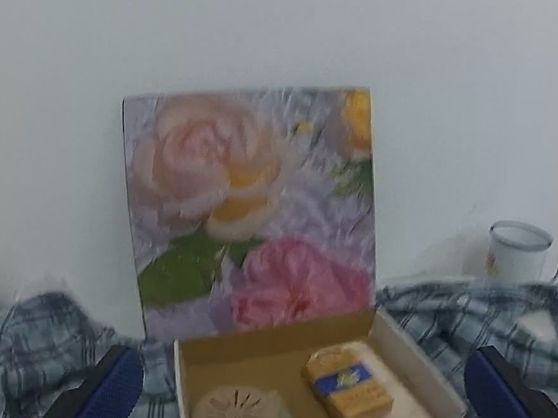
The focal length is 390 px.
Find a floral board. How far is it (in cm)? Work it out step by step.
Pixel: (253, 190)
Edge pixels: (130, 219), (372, 206)
Size in the image = sqrt((372 - 130)^2 + (219 - 206)^2) = 242 px
Actual size ≈ 28.6 cm
Distance from the camera = focal length * actual size / size in the image = 390 * 28.6 / 242 = 46.1 cm
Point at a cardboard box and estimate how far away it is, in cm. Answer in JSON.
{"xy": [267, 358], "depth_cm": 41.2}
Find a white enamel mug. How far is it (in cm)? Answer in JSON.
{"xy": [517, 255], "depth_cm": 50.5}
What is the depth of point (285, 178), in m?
0.44
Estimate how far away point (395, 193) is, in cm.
54.7
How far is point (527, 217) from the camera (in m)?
0.65
